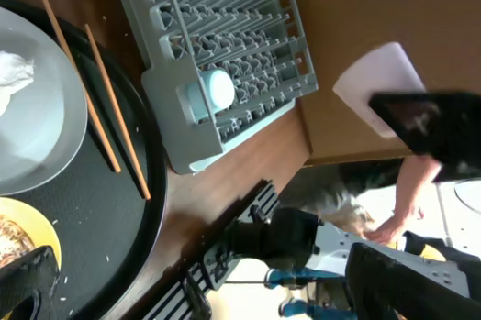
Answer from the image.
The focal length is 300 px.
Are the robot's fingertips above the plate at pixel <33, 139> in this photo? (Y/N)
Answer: N.
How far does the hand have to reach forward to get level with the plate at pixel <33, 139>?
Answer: Approx. 22.5 cm.
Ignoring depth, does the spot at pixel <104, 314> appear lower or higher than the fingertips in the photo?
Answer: Lower.
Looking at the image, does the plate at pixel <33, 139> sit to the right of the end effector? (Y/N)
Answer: N.
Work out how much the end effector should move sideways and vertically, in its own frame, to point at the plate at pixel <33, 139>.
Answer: Left 18.6 cm / down 5.4 cm.
